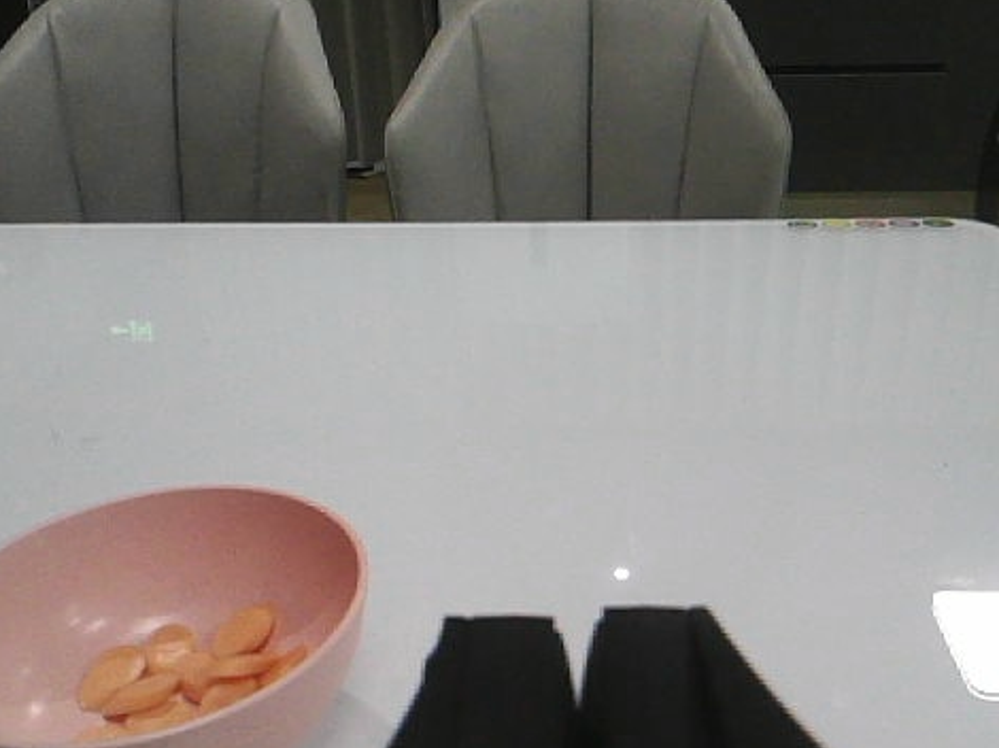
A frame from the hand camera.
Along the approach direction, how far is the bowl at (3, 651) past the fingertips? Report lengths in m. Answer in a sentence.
The along-axis distance from the fingertips to the bowl at (3, 651) works out to 0.181 metres.
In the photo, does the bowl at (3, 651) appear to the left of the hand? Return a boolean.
true
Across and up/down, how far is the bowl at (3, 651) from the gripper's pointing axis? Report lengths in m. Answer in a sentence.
The in-plane displacement from the gripper axis to the bowl at (3, 651) amounts to 0.175 metres to the left and 0.116 metres down.
